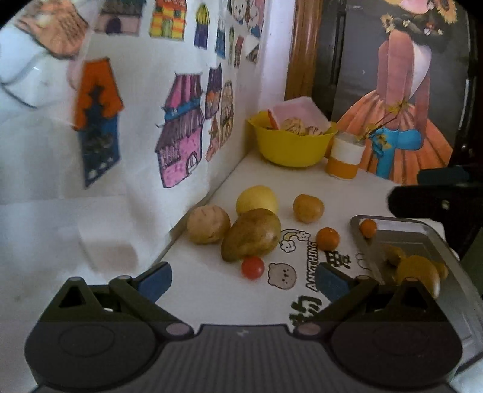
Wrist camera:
- From where this photo was taken, how far away is the white-and-orange cup in cm?
- Its depth is about 46.2 cm.
- Quick one: is the tan round fruit @ (208, 223) under 10 cm wide? Return a boolean.
- true
- What's the as-the-crow-flies distance from the tan round fruit @ (208, 223) to the large yellow fruit @ (259, 197) in cm?
- Straight line: 7.8 cm.
- How much distance lies between the white-and-orange cup @ (346, 153) and the small orange @ (327, 239), point to point in cm?
- approx 28.3 cm
- How far off is the tan round fruit @ (208, 223) from whoever took this picture in cm?
- Close to 24.0 cm.
